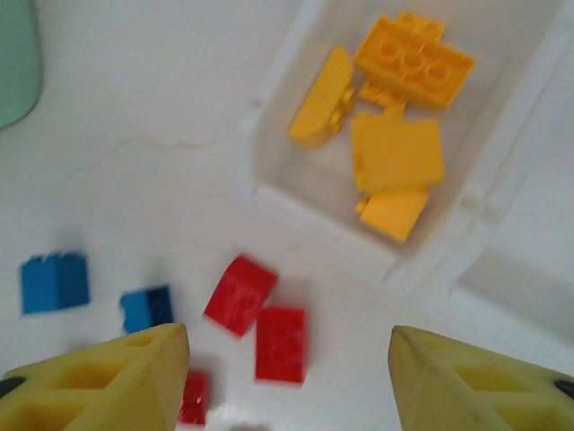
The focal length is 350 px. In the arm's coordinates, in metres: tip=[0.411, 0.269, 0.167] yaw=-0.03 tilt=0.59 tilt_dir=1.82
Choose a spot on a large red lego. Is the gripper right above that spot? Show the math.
Large red lego: pixel (194, 403)
Where the gripper would land: (330, 285)
Gap right in the picture ≈ -0.091 m
Gap up in the picture ≈ -0.079 m
Picture right, in the arm's axes = (cos(yaw), sin(yaw)) = (cos(-0.03), sin(-0.03)) = (1.000, -0.030)
Picture up, in the arm's axes = (-sin(yaw), cos(yaw)) = (0.030, 1.000)
Move = gap right × picture right + gap up × picture up = -0.091 × (1.000, -0.030) + (-0.079) × (0.030, 1.000) = (-0.093, -0.076) m
New position = tip + move = (0.411, 0.269) + (-0.093, -0.076) = (0.318, 0.193) m
Distance to move = √((-0.093)² + (-0.076)²) = 0.120 m
Lined up (within 0.02 m)? 0.120 ≥ 0.02, so no
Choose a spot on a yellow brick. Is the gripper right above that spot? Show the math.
Yellow brick: pixel (391, 213)
Where the gripper would land: (330, 285)
Gap right in the picture ≈ 0.039 m
Gap up in the picture ≈ 0.046 m
Picture right, in the arm's axes = (cos(yaw), sin(yaw)) = (cos(-0.03), sin(-0.03)) = (1.000, -0.030)
Picture up, in the arm's axes = (-sin(yaw), cos(yaw)) = (0.030, 1.000)
Move = gap right × picture right + gap up × picture up = 0.039 × (1.000, -0.030) + 0.046 × (0.030, 1.000) = (0.040, 0.045) m
New position = tip + move = (0.411, 0.269) + (0.040, 0.045) = (0.451, 0.314) m
Distance to move = √(0.040² + 0.045²) = 0.060 m
Lined up (within 0.02 m)? 0.060 ≥ 0.02, so no
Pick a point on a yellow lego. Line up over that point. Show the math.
Yellow lego: pixel (329, 101)
Where the gripper would land: (330, 285)
Gap right in the picture ≈ 0.005 m
Gap up in the picture ≈ 0.116 m
Picture right, in the arm's axes = (cos(yaw), sin(yaw)) = (cos(-0.03), sin(-0.03)) = (1.000, -0.030)
Picture up, in the arm's axes = (-sin(yaw), cos(yaw)) = (0.030, 1.000)
Move = gap right × picture right + gap up × picture up = 0.005 × (1.000, -0.030) + 0.116 × (0.030, 1.000) = (0.008, 0.116) m
New position = tip + move = (0.411, 0.269) + (0.008, 0.116) = (0.419, 0.385) m
Distance to move = √(0.008² + 0.116²) = 0.116 m
Lined up already (within 0.02 m)? 0.116 ≥ 0.02, so no
